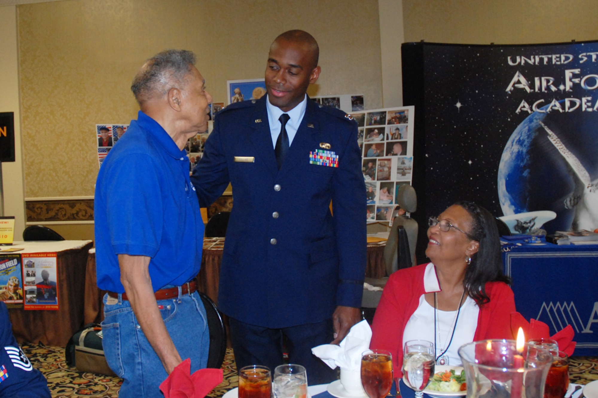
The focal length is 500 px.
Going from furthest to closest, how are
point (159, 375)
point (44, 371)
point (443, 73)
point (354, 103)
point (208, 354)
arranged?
point (354, 103) → point (443, 73) → point (44, 371) → point (208, 354) → point (159, 375)

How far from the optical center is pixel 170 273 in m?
1.35

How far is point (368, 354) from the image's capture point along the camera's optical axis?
1.08 meters

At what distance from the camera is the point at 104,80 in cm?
604

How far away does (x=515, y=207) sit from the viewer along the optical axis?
4734 mm

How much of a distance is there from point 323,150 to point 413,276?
624mm

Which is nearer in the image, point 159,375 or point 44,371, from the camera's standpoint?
point 159,375

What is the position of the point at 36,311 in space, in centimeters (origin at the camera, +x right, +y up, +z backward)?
(-208, -89, -397)

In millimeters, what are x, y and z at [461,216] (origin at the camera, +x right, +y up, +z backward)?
(666, -72, -2051)

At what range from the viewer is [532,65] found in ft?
15.0

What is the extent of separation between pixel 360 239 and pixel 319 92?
14.0 feet

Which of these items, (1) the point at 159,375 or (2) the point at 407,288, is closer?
(1) the point at 159,375

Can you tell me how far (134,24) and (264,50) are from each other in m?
1.62

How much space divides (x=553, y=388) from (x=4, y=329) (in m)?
1.40

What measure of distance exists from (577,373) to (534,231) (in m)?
1.04

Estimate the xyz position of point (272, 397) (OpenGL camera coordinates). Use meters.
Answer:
(-0.06, -0.44, -1.10)

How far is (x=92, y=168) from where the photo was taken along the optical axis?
6098 mm

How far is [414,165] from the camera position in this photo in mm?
4770

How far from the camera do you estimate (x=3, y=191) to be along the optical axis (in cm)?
611

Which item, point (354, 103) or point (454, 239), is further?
point (354, 103)

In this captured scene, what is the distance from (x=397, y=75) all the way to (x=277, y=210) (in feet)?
14.2

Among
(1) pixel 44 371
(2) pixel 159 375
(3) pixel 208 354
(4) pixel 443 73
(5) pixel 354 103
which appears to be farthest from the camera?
(5) pixel 354 103

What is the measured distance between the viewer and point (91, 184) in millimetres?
6098
